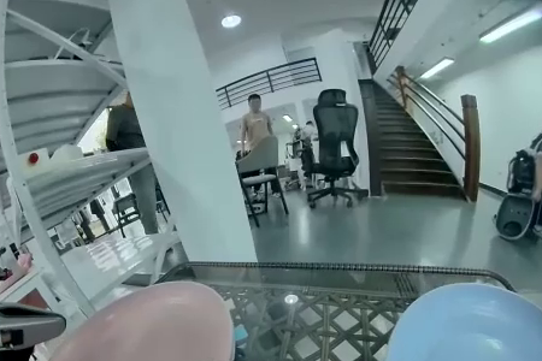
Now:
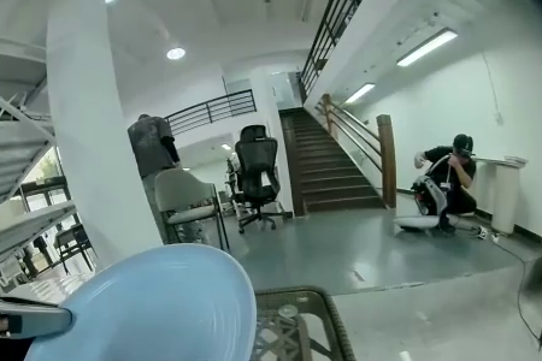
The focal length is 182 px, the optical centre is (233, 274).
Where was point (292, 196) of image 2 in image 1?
[369, 172]
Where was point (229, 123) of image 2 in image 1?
[291, 93]
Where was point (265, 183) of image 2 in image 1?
[344, 154]
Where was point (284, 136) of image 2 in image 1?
[364, 105]
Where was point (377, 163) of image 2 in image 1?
[460, 148]
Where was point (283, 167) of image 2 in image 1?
[362, 139]
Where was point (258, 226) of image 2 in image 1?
[329, 203]
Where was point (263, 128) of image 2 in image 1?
[343, 93]
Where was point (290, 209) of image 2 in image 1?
[366, 187]
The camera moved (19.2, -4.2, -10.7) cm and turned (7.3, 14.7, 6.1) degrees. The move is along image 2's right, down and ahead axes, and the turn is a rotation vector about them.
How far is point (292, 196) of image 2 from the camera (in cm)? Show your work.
Same point in image 1: (369, 172)
Lens distortion: too large to triangulate
Estimated depth ≈ 224.3 cm
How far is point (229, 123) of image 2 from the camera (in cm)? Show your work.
Same point in image 1: (291, 93)
Lens distortion: too large to triangulate
Estimated depth ≈ 507.7 cm
